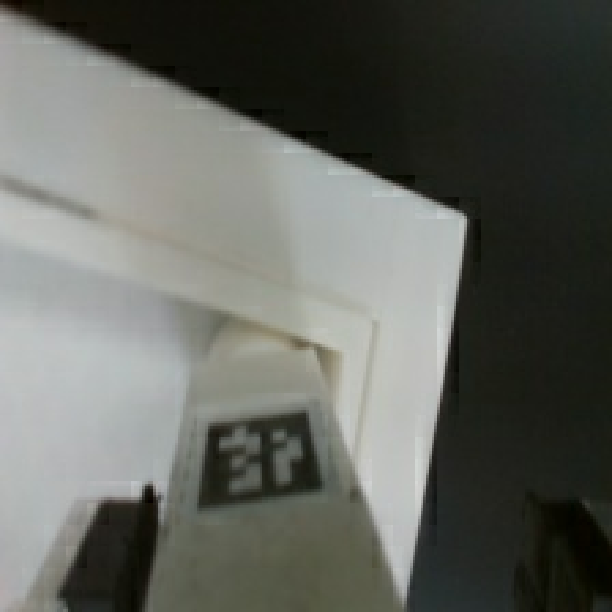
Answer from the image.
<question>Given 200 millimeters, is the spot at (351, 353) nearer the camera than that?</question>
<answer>Yes</answer>
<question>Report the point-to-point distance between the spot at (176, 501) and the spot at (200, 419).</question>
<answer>21 millimeters</answer>
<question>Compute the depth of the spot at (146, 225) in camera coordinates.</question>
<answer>102 millimeters</answer>
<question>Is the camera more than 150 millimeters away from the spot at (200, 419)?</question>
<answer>No</answer>
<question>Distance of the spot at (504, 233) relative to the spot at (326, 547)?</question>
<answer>112 millimeters</answer>
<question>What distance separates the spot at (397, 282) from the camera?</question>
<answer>113 millimeters</answer>
